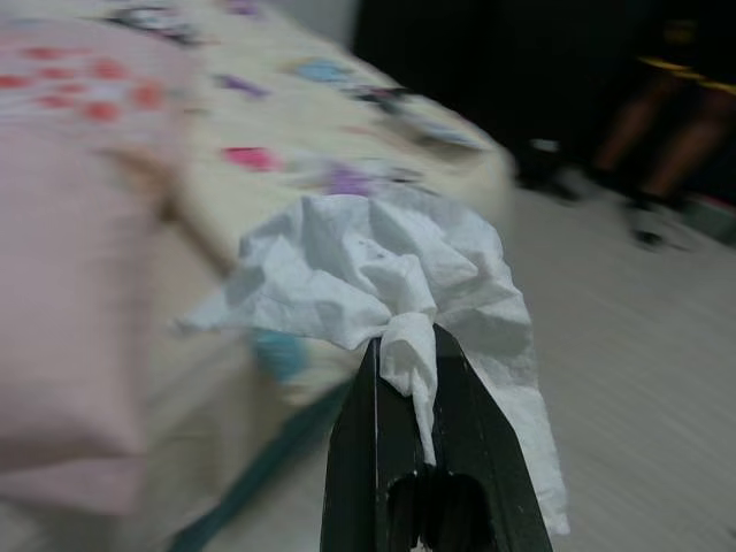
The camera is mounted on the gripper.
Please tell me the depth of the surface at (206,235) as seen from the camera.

Looks like 57 cm.

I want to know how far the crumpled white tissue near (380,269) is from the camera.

It's about 12 cm away.

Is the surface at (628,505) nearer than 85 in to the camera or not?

yes

